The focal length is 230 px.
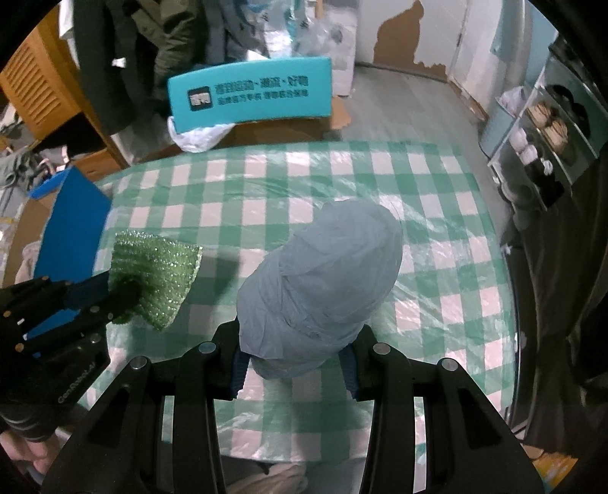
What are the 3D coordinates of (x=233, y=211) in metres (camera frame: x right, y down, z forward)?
(-0.081, -0.045, 0.299)

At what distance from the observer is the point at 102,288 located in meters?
0.132

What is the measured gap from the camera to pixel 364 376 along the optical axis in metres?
0.067

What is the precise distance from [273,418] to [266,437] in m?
0.022

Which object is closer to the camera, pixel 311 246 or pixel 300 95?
pixel 311 246

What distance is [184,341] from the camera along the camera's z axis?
0.234 m

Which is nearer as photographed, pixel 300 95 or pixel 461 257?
pixel 461 257

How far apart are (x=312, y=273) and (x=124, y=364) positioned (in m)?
0.299

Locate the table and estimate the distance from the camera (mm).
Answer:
(437, 190), 281 mm

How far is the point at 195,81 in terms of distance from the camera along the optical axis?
0.357 metres

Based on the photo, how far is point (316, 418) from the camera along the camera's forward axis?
18.5cm

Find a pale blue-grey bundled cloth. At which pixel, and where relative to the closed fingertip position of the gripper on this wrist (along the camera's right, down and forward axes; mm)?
(323, 274), offset (7, -29, -63)

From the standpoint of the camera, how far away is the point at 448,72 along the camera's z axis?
3.338 ft

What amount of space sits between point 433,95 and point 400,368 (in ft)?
5.141

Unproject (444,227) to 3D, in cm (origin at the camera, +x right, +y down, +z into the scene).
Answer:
(19.7, -2.4, 26.4)

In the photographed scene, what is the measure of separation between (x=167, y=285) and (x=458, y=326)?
0.304m

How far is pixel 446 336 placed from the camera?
0.705 ft

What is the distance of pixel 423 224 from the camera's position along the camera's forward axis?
0.891 ft

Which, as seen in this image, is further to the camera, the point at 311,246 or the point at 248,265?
the point at 248,265
